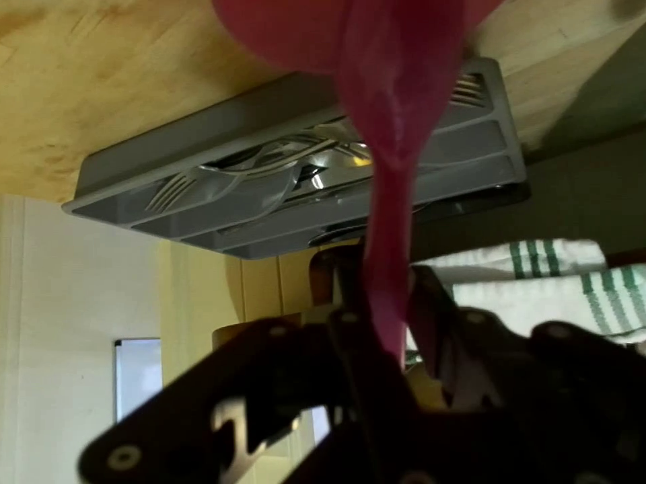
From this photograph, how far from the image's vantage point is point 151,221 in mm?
424

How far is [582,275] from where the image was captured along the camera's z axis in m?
0.335

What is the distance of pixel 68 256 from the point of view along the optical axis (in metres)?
1.734

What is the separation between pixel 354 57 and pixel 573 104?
31.0 cm

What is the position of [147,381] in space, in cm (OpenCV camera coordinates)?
(-67.3, 53.6, 185.3)

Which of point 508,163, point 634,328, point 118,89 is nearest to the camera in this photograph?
point 118,89

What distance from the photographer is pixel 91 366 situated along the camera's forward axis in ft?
5.591

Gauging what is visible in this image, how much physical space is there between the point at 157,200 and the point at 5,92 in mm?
121

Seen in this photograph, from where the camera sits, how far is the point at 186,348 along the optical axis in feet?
2.935

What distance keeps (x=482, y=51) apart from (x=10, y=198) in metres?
1.767

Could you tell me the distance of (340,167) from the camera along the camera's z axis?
0.401 m

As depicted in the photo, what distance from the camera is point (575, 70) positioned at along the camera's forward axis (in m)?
0.336

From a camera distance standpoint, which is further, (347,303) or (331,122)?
(331,122)

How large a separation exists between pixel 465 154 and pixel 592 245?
0.099m

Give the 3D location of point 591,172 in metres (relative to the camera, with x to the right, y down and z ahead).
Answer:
(0.247, -0.064, 0.474)

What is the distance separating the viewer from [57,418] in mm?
1581

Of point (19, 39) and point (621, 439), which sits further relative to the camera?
point (19, 39)

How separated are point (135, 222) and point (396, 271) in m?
0.305

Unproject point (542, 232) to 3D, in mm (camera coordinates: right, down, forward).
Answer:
(213, -9, 496)

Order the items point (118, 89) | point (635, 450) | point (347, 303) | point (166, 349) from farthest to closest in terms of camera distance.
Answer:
point (166, 349)
point (118, 89)
point (347, 303)
point (635, 450)

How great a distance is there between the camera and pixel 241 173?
0.337 metres

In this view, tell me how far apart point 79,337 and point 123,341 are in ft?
0.538

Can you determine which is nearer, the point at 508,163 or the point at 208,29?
the point at 208,29
